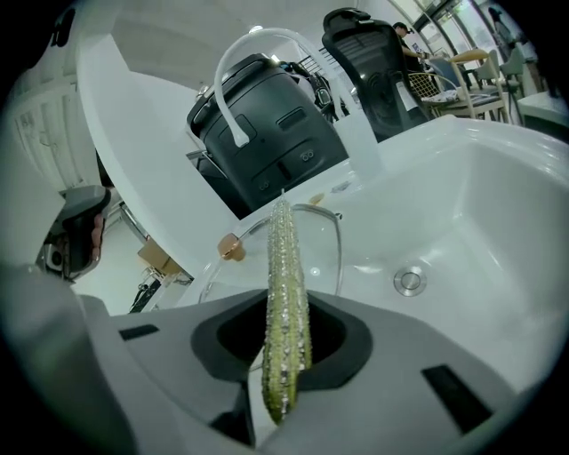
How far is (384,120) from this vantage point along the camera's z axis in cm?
50.6

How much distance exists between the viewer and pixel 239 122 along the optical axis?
0.472 metres

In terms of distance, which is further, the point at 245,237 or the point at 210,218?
the point at 210,218

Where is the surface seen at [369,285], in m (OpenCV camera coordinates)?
(0.168, 0.124, 0.227)

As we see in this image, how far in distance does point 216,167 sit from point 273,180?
1.976 ft

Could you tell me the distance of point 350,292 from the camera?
23.9cm

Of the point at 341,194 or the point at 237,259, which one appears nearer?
the point at 237,259

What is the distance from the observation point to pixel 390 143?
21.4 centimetres

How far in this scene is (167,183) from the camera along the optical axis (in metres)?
0.349

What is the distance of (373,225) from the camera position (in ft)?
0.766

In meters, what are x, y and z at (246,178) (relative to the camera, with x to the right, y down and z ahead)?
(-0.181, -0.217, 0.603)

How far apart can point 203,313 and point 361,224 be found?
27.3cm

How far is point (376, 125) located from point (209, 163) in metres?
1.090

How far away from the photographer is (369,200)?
220 millimetres

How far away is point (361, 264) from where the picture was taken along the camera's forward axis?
10.09 inches

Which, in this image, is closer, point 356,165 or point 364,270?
point 356,165

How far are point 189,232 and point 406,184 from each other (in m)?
0.562

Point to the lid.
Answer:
(324, 243)
